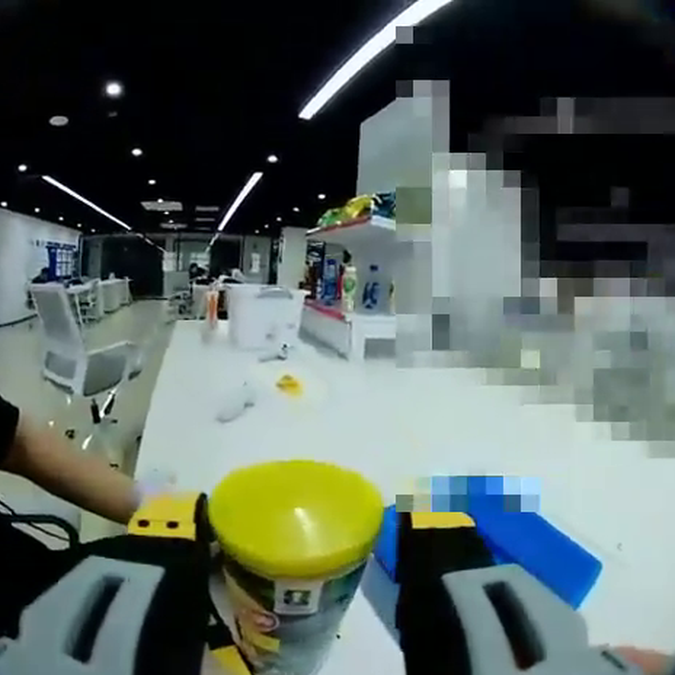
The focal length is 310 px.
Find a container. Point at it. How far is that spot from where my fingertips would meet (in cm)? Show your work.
Where the fingertips would meet: pixel (331, 475), depth ≈ 12.8 cm
Container: pixel (264, 312), depth ≈ 115.0 cm
Ahead = object depth - fingertip depth = 115.0 - 12.8 = 102.2 cm
Right of the fingertips ≈ -17.0 cm
Down from the fingertips ≈ -20.3 cm
Total distance = sqrt(ahead^2 + right^2 + down^2) = sqrt(102.2^2 + (-17.0)^2 + (-20.3)^2) = 105.6 cm
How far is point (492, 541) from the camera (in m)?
0.286
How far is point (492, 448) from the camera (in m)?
0.532
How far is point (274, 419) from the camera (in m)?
0.634
